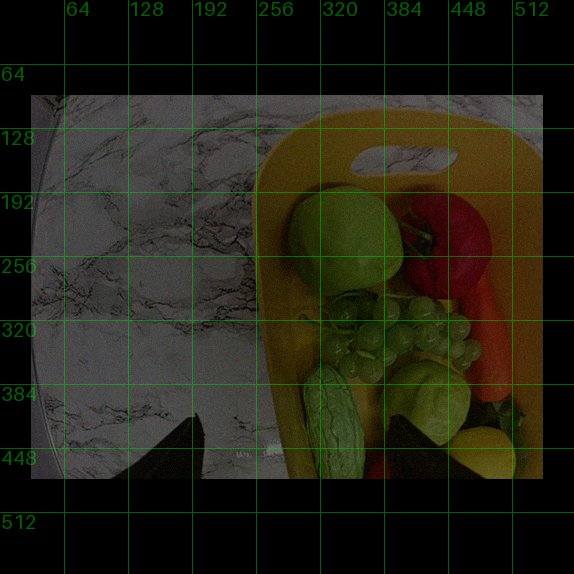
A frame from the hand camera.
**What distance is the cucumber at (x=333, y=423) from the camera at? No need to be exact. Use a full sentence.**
The depth of the cucumber at (x=333, y=423) is 7 inches.

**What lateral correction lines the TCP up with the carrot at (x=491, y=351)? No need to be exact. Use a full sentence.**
To line the gripper up with the carrot at (x=491, y=351), it needs to move 6 inches to the right.

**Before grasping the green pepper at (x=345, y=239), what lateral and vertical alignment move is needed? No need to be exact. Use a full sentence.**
In its own frame, the gripper should go toward the green pepper at (x=345, y=239) by 1 inch to the right and 2 inches up.

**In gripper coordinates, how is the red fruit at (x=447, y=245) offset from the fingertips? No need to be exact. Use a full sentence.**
Seen from the gripper's frame, the fingertips reach the red fruit at (x=447, y=245) by moving 4 inches to the right, 2 inches up and 4 inches forward.

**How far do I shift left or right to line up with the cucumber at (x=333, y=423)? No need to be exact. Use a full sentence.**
The arm's lateral step to align the jaws with the cucumber at (x=333, y=423) is 1 inch to the right.

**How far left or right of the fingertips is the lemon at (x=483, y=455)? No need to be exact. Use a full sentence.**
Measured left/right from the fingertips, the lemon at (x=483, y=455) sits 6 inches to the right.

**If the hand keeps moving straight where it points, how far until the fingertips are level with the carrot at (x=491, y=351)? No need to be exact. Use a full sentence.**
Moving straight along its axis, the tool tip reaches the level of the carrot at (x=491, y=351) after 3 inches.

